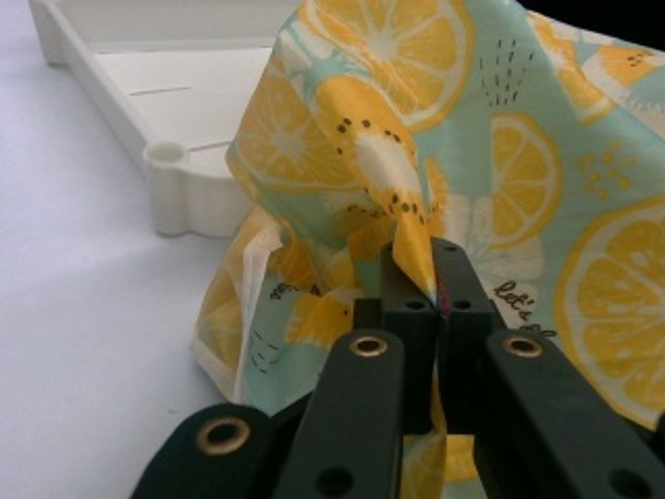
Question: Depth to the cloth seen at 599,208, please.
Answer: 13.6 centimetres

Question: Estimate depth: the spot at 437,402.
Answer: 8.0 centimetres

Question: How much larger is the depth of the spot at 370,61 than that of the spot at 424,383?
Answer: 5.2 centimetres

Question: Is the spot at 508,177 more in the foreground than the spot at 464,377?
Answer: nope

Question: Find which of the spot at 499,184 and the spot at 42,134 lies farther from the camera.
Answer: the spot at 42,134

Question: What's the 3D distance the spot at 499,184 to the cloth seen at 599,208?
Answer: 3.2 centimetres

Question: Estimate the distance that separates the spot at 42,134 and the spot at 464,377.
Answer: 24.4 centimetres

